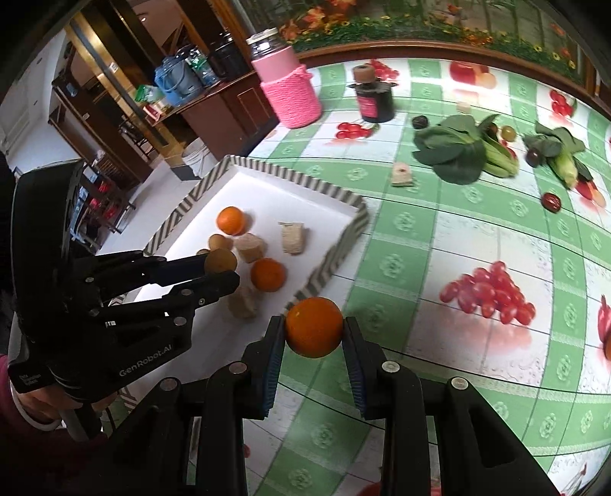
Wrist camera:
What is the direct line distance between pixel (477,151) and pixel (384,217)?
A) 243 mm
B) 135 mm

B

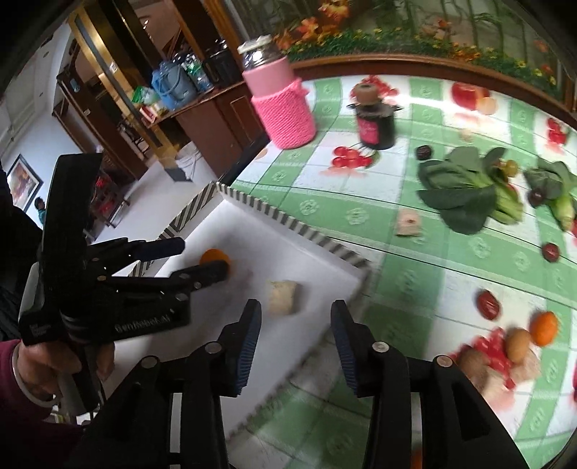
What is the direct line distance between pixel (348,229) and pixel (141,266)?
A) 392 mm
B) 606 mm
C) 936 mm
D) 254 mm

D

